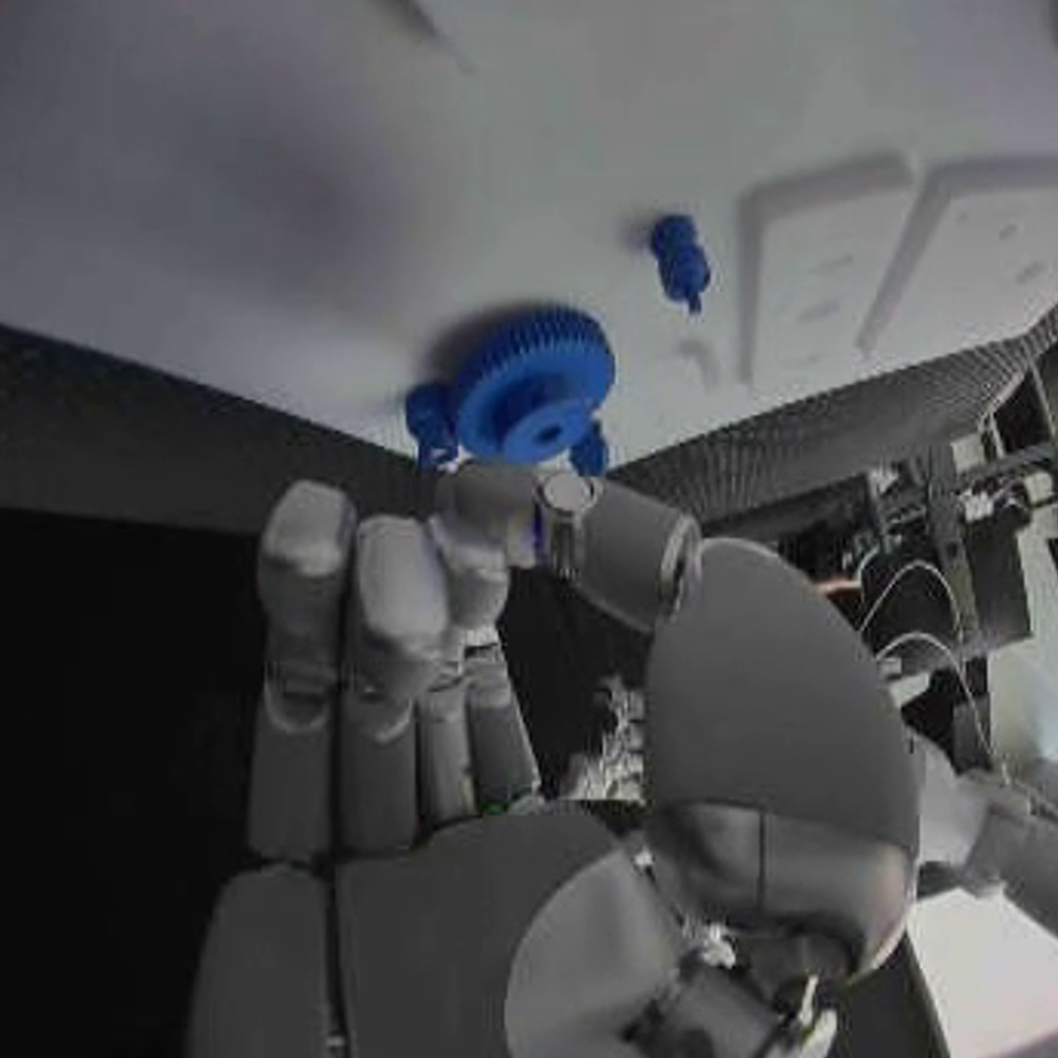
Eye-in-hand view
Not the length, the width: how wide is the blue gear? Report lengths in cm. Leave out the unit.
5.6
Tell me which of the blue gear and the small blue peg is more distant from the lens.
blue gear
